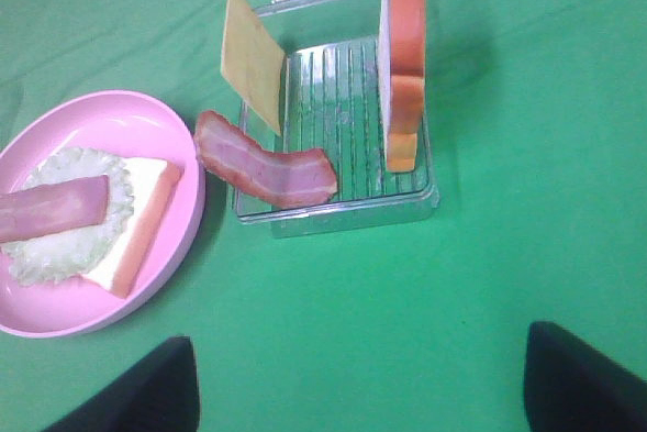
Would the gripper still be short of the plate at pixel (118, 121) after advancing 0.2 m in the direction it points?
yes
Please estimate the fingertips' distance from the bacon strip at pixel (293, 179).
Looks like 298 mm.
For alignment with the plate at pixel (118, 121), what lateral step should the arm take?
191 mm left to line up with the plate at pixel (118, 121).
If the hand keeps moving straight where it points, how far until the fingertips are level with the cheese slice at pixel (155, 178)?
Approximately 308 mm.
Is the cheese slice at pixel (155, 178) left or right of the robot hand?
Hmm, left.
